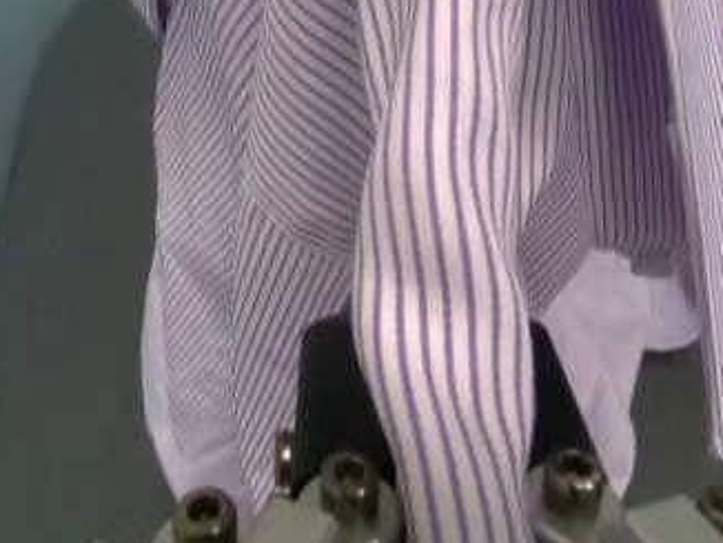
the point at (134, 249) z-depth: 61.5 cm
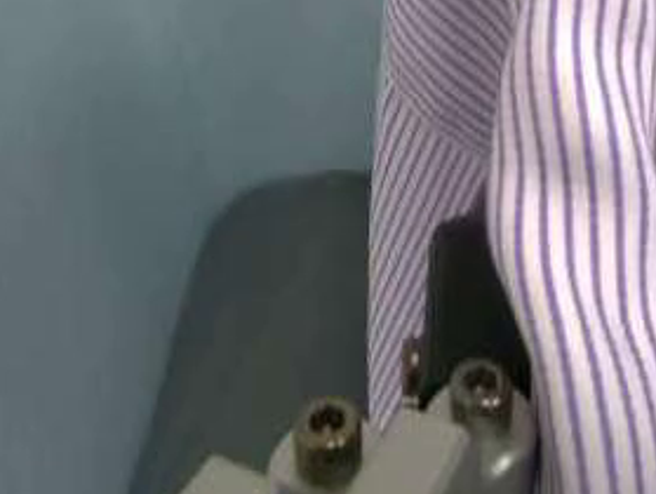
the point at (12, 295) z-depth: 61.7 cm
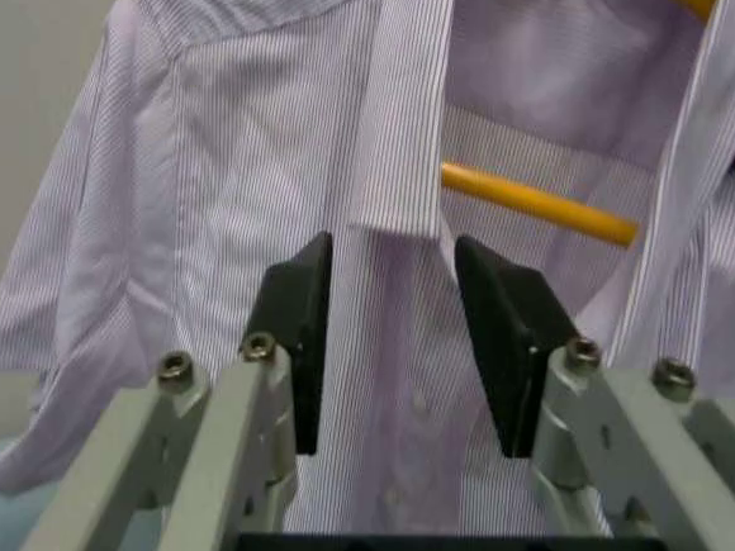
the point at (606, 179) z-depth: 21.9 cm
